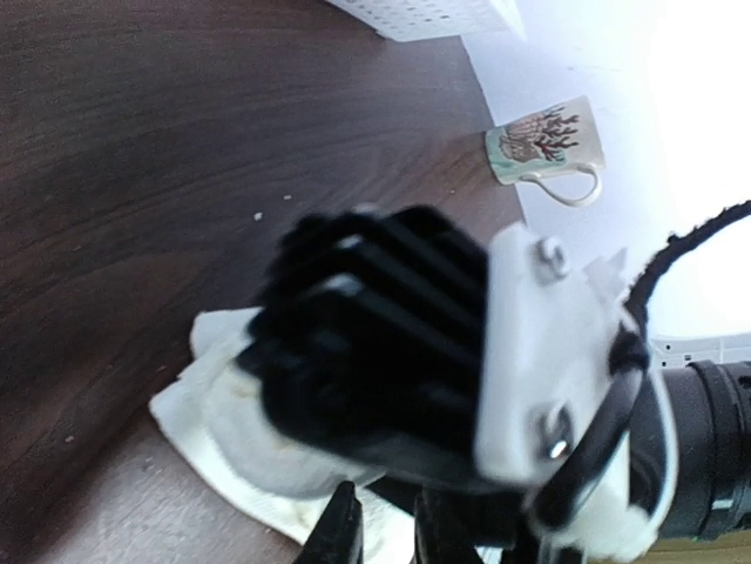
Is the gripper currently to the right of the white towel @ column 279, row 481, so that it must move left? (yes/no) yes
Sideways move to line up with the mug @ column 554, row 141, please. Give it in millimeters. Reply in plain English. The left/right gap between the gripper fingers and the mug @ column 554, row 141 measures 187 millimeters right.
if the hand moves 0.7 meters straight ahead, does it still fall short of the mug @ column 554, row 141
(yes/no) no
